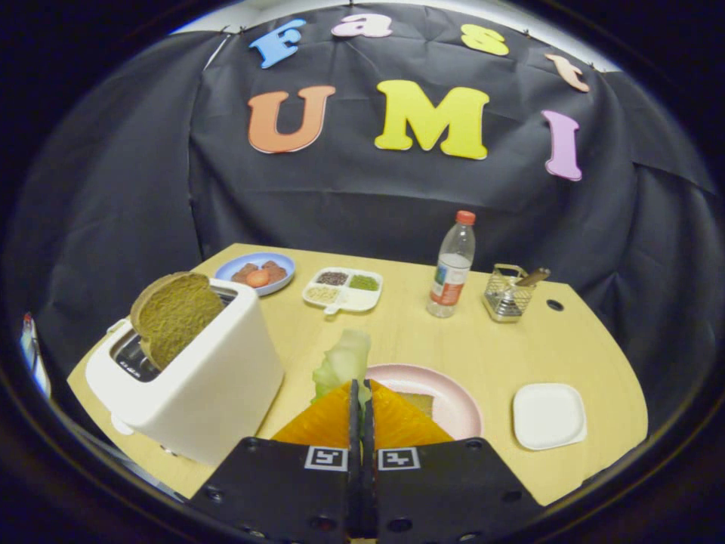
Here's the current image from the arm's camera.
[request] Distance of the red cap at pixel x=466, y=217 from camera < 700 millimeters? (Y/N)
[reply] Y
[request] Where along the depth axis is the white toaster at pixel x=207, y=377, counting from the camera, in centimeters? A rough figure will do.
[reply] 14 centimeters
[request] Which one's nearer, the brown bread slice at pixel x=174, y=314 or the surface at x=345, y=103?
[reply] The brown bread slice at pixel x=174, y=314
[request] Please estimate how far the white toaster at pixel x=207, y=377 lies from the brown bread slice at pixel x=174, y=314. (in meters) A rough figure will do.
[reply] 0.06 meters
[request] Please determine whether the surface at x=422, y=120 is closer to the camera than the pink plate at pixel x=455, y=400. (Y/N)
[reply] N
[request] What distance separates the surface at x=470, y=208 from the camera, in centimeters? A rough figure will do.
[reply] 71 centimeters
